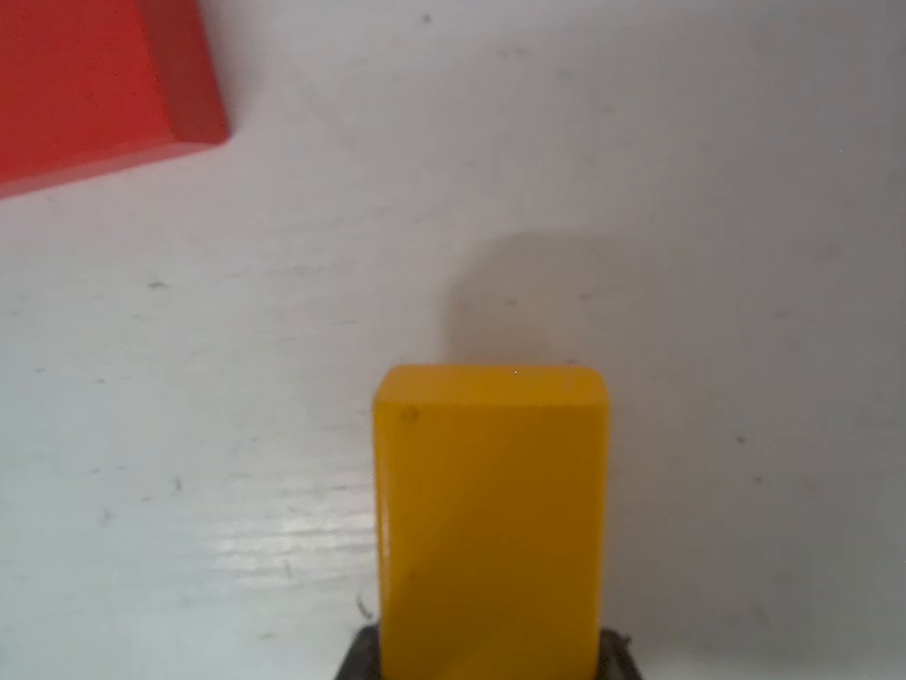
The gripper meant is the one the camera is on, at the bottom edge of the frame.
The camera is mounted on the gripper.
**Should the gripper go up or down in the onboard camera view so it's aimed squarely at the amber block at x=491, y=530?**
up

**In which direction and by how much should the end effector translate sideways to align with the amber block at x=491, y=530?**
0.003m to the left

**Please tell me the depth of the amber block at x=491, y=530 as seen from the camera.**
about 0.076m

